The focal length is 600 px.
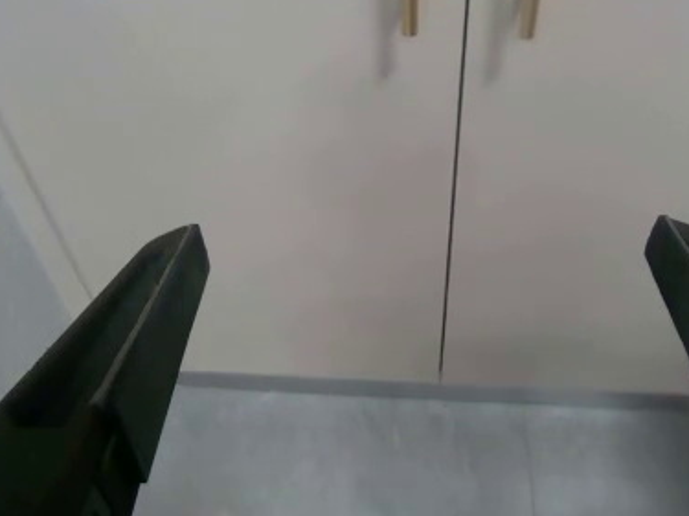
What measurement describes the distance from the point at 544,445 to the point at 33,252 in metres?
0.65

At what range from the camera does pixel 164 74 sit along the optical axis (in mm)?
464

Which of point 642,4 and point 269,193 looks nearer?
point 642,4

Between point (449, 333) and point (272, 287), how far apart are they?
0.651 feet

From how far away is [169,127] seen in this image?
49.7 cm

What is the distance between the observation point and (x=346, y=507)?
2.433ft

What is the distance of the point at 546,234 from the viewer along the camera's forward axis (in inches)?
21.05

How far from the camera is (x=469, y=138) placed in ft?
1.55

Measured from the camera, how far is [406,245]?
0.56 meters

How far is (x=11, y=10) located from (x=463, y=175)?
35.9 centimetres

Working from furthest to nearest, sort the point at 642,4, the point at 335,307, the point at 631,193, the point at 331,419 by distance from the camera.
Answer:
the point at 331,419 > the point at 335,307 > the point at 631,193 > the point at 642,4

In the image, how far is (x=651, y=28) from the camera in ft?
1.30

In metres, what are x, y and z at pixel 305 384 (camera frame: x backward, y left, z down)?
(-0.844, 0.053, 0.178)

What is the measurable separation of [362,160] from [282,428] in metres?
0.46

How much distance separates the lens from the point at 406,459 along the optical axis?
0.78 m

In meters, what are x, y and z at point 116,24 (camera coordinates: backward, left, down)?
(-0.440, 0.162, -0.167)

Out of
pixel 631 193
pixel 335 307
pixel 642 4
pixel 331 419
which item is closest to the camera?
pixel 642 4

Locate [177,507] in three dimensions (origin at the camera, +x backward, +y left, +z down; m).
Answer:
(-0.755, 0.208, 0.313)

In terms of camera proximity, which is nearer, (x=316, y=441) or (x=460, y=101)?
(x=460, y=101)

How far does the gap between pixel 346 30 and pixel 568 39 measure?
156 millimetres

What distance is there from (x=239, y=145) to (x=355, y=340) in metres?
0.27

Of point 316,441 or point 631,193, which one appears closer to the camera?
point 631,193

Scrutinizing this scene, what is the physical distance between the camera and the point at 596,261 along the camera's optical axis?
0.55m
